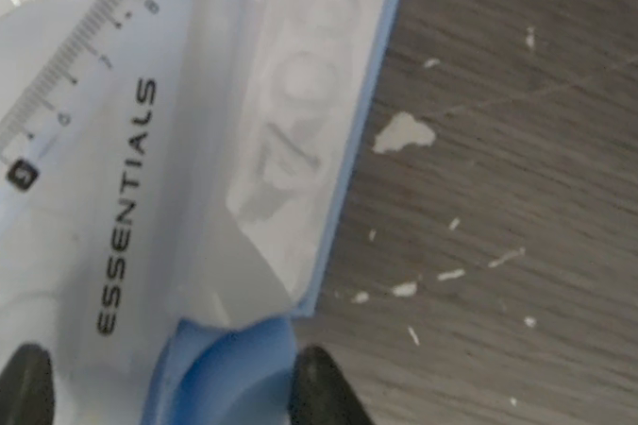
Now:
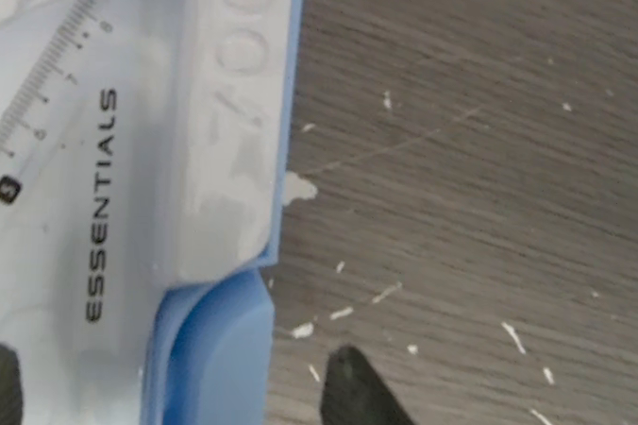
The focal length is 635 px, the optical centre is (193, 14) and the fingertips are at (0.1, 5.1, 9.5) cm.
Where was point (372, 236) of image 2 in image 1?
[495, 193]
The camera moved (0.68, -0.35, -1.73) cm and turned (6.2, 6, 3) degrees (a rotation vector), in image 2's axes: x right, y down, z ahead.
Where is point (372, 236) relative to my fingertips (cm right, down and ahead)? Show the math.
In image 1: (495, 193)
Lens distortion: small
Without the rotation = (495, 193) rotated by (-6.2, -6, -3) degrees = (436, 246)
Parallax in x = 436 - 372 = 64 px
Pixels from centre = 436 - 193 = 243 px
Depth = (focal length · move right - pixels from centre · move ahead) / parallax = (635 · 0.68 - 243 · (-1.73)) / 64 = (431.8 - (-420.39)) / 64 = 852.19 / 64 = 13.3 cm
Right of the camera ≈ 3.8 cm
Down from the camera ≈ 4.3 cm
Offset = (right, down, depth) - fingertips = (3.8, 4.3, 13.3) - (0.1, 5.1, 9.5) = (3.7, -0.8, 3.8) cm
Between the fingers? no
